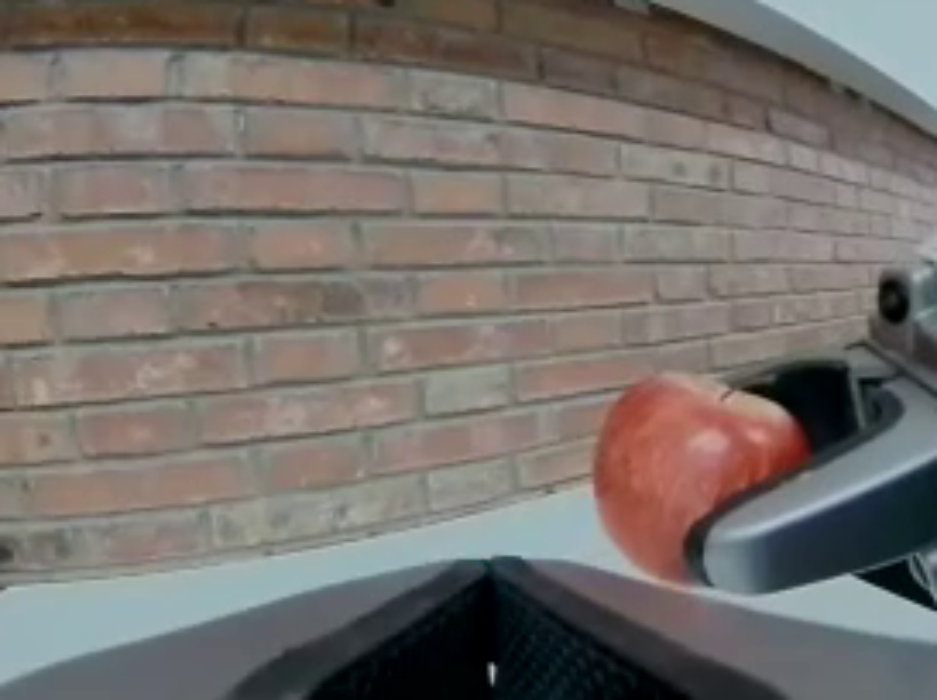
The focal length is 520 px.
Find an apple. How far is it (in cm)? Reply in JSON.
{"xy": [681, 444], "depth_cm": 14.7}
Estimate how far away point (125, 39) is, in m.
0.425
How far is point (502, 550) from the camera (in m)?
0.562
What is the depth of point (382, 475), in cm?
58.5
